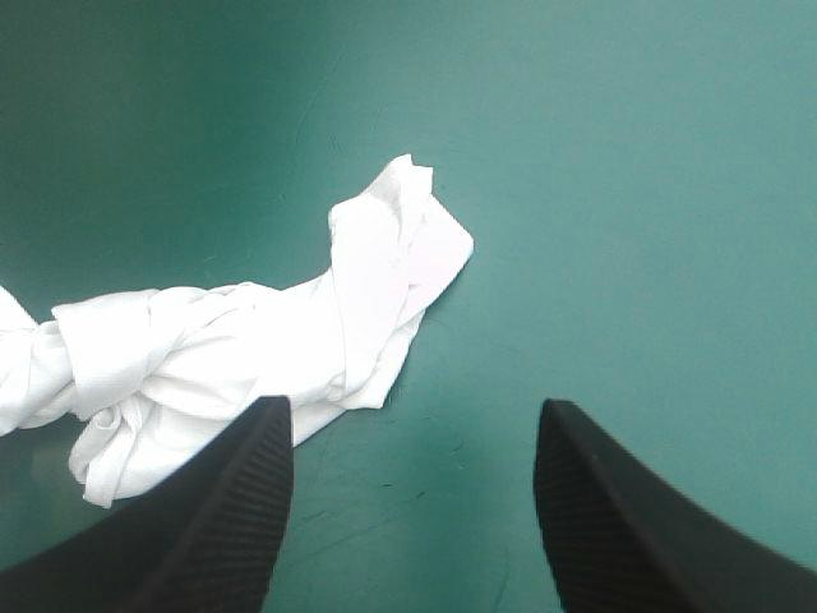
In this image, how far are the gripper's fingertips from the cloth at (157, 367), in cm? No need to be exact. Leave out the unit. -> 25
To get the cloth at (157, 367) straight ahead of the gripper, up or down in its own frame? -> down
